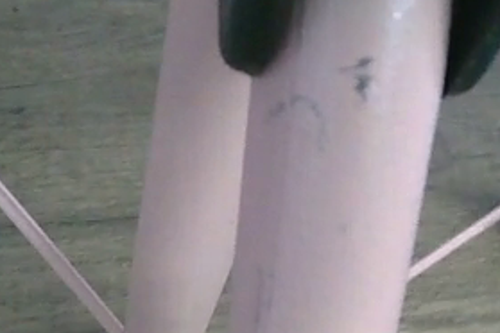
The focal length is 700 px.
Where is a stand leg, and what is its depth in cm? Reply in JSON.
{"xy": [343, 113], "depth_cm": 5.6}
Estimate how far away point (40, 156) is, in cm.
31.6
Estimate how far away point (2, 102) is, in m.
0.33
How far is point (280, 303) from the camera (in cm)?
6.1
